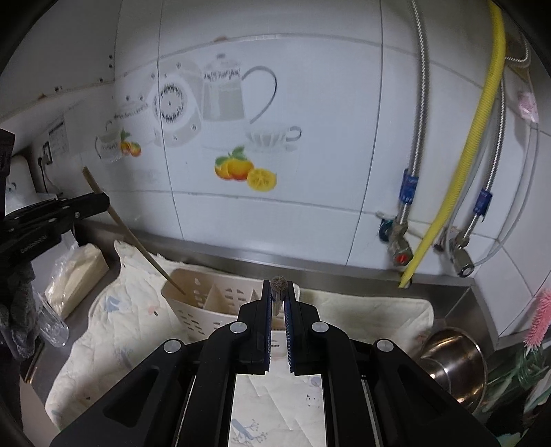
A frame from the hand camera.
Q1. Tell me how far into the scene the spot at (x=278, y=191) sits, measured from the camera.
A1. About 317 millimetres

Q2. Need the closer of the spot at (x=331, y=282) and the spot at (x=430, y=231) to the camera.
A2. The spot at (x=430, y=231)

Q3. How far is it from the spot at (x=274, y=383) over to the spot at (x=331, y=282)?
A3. About 207 millimetres

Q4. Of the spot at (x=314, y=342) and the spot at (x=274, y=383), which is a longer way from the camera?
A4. The spot at (x=274, y=383)

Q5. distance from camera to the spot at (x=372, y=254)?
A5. About 345 millimetres

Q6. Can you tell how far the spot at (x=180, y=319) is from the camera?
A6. About 302 millimetres

